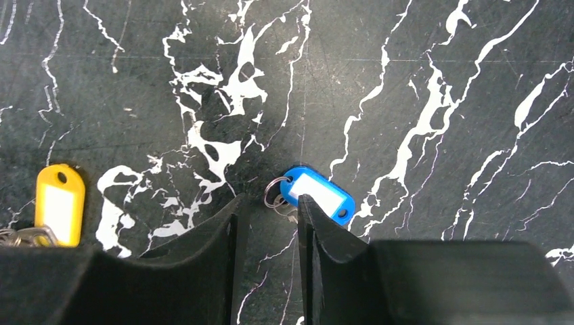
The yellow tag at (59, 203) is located 10.1cm from the end effector's fingertips.
